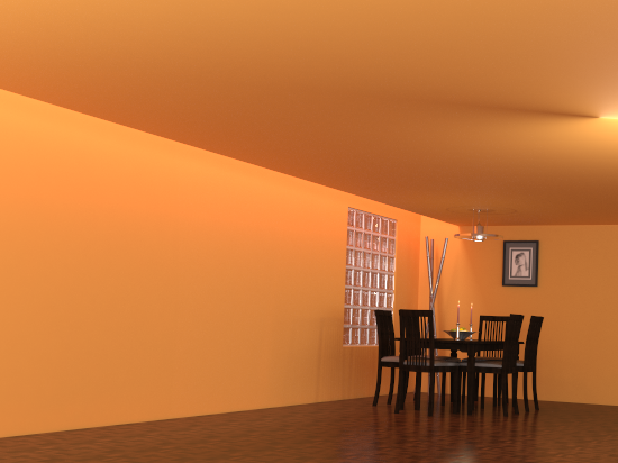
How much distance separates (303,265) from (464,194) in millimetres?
1443

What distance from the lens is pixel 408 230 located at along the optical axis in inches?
396

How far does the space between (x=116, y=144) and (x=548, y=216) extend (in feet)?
14.3

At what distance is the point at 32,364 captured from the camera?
18.2 ft

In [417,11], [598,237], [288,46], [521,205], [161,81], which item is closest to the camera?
[417,11]

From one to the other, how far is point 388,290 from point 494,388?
5.16 ft

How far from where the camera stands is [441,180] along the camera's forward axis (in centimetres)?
706

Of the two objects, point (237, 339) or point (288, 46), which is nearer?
point (288, 46)

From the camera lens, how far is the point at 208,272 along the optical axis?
23.0 feet

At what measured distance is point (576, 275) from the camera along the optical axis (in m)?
9.50

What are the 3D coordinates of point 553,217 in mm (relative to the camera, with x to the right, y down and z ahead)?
(2231, -129, 9000)

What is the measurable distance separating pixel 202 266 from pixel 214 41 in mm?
3305

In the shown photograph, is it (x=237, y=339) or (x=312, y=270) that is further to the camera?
(x=312, y=270)

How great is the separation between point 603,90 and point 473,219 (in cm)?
526

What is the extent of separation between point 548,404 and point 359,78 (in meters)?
5.71

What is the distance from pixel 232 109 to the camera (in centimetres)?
502

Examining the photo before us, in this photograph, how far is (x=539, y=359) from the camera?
31.4ft

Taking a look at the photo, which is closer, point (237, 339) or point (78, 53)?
point (78, 53)

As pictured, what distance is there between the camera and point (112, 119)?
5.43m

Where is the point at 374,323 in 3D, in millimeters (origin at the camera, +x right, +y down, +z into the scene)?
(624, 869, 9400)

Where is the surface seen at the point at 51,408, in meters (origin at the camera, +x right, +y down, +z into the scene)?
(-1.45, 1.00, 5.66)

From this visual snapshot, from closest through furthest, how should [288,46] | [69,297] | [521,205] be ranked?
[288,46] → [69,297] → [521,205]

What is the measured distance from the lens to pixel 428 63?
396cm
